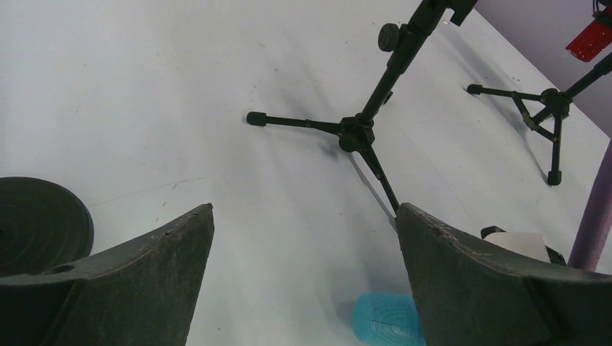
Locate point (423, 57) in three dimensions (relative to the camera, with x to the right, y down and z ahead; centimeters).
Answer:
(20.4, -20.5, 54.4)

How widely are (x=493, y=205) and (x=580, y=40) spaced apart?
0.292m

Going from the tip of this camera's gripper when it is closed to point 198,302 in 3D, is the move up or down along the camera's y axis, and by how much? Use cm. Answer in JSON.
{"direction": "down", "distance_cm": 8.1}

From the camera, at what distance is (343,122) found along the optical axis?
1.117ft

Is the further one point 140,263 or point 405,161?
point 405,161

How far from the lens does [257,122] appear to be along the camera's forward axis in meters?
0.349

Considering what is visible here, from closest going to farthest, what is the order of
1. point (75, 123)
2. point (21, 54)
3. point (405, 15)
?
point (75, 123) → point (21, 54) → point (405, 15)

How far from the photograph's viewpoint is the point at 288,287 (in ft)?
0.865

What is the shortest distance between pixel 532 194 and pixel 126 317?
49.0 cm

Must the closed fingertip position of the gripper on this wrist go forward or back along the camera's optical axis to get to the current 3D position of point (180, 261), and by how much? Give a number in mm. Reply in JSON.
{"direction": "back", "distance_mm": 39}

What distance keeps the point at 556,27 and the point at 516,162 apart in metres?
0.426

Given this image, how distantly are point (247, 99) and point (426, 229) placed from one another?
0.997 feet

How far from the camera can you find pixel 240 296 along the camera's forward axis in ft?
0.819

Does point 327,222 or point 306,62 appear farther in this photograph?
point 306,62

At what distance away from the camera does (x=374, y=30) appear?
0.548 m

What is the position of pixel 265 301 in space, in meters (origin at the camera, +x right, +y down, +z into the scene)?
(-0.035, 0.105, 0.253)

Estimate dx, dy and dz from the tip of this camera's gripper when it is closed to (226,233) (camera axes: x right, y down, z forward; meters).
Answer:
(-0.071, 0.034, 0.126)

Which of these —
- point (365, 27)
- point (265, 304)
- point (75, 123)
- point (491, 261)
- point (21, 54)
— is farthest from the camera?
point (365, 27)

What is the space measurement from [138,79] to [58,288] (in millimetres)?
343

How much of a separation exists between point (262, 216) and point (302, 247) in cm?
4.8

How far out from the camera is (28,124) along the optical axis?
0.917 ft

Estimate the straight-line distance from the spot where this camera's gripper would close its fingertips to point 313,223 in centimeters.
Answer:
15.8

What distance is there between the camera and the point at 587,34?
1.442 feet

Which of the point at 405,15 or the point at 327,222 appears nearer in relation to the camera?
the point at 327,222

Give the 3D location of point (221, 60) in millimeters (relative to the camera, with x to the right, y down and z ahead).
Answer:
(-110, -144, 396)

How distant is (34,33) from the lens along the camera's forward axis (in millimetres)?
339

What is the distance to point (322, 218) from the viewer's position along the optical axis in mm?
311
